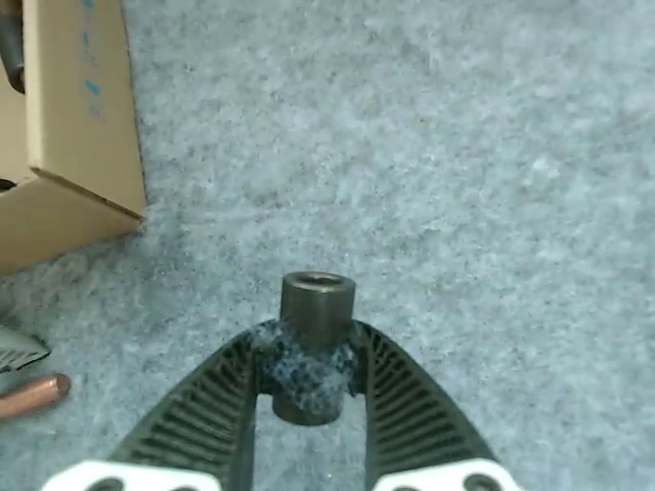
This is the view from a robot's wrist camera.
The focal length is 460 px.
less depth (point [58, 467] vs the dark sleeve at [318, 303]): the dark sleeve at [318, 303]
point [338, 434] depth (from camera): 5.9in
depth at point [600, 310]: 5.5in
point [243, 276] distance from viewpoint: 6.8in
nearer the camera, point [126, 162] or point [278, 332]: point [278, 332]
